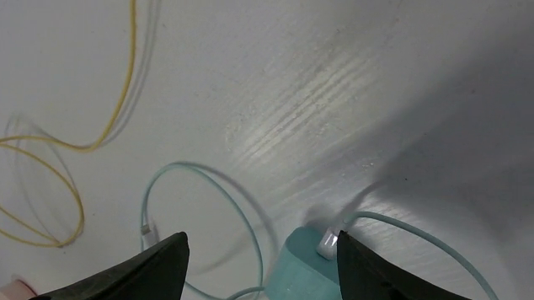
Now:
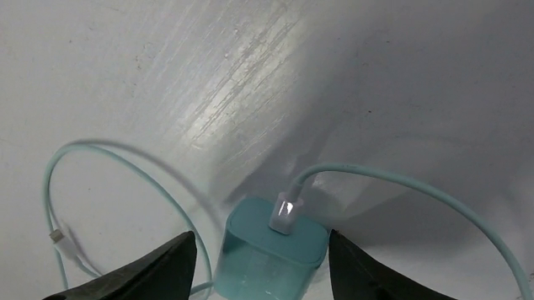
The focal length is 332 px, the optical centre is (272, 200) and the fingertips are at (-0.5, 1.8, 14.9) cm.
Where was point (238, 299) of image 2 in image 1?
out of view
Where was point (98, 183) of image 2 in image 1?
[189, 195]
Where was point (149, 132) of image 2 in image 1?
[238, 165]
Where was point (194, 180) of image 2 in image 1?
[263, 206]
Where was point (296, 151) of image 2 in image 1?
[345, 198]
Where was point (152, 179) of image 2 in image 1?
[231, 199]
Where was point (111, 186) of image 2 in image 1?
[198, 199]
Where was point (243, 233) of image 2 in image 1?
[295, 252]
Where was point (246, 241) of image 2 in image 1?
[296, 259]
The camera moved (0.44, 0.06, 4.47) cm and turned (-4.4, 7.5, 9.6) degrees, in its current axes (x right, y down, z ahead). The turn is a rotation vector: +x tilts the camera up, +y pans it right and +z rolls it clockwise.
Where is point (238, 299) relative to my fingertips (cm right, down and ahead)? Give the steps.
Match in image 1: out of view, so can't triangulate
Estimated depth: about 14.8 cm
Right of the camera = (x - centre x) * depth / focal length = (238 - 272) * 14.8 / 332 = -1.5 cm
Down from the camera = (y - centre y) * depth / focal length = (299 - 200) * 14.8 / 332 = 4.4 cm
Offset = (right, down, depth) - fingertips = (-1.5, 4.4, 14.8) - (-0.5, 1.8, 14.9) = (-1.0, 2.6, -0.1) cm
Between the fingers? maybe
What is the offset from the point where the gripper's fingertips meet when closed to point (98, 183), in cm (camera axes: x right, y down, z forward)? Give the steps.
Match in image 1: (189, 195)
Lens distortion: small
Corrected for the turn = (189, 195) rotated by (4.4, -7.5, -9.6) degrees = (139, 187)
Shift in x = 139 - 98 = 41 px
Pixels from centre = 139 - 272 = -133 px
Depth = (focal length * move right - pixels from centre * move ahead) / shift = (332 * 0.44 - (-133) * 4.47) / 41 = (146.08 - (-594.51)) / 41 = 740.59 / 41 = 18.1 cm
Right of the camera = (x - centre x) * depth / focal length = (98 - 272) * 18.1 / 332 = -9.5 cm
Down from the camera = (y - centre y) * depth / focal length = (183 - 200) * 18.1 / 332 = -0.9 cm
Offset = (right, down, depth) - fingertips = (-9.5, -0.9, 18.1) - (-0.5, 1.8, 14.9) = (-9.0, -2.7, 3.2) cm
Between the fingers? no
